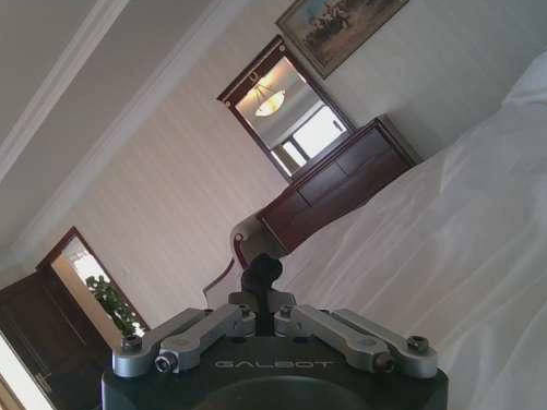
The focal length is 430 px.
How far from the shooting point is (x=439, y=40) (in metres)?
3.066

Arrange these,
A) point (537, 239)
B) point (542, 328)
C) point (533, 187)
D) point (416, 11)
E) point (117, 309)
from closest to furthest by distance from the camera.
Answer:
point (542, 328)
point (537, 239)
point (533, 187)
point (416, 11)
point (117, 309)

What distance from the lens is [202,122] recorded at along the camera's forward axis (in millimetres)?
3788

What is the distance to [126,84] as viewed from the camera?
139.07 inches

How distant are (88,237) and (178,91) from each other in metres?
1.950

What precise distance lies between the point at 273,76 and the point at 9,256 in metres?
3.654

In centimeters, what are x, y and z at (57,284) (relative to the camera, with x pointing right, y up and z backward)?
(-257.3, -94.6, -488.0)

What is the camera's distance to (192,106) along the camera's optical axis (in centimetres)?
378.6

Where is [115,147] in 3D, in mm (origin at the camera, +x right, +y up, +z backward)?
(-1566, 566, -4103)

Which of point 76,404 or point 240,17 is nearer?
point 240,17

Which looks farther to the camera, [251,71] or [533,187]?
[251,71]

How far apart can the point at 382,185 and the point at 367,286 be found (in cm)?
247.0

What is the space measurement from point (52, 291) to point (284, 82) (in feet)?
11.786

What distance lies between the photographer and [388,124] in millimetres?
3021

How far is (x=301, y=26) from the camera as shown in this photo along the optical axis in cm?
333.6

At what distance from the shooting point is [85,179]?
4285 mm

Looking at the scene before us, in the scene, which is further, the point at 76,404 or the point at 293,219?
the point at 76,404

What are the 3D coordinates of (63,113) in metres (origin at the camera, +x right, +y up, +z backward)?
(-1.652, 0.719, -3.227)

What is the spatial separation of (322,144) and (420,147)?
0.735 m

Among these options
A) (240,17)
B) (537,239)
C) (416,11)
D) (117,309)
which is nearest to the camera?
(537,239)

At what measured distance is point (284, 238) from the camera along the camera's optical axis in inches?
130.08

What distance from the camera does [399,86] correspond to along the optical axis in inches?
126.55

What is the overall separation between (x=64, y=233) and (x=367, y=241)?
4491mm
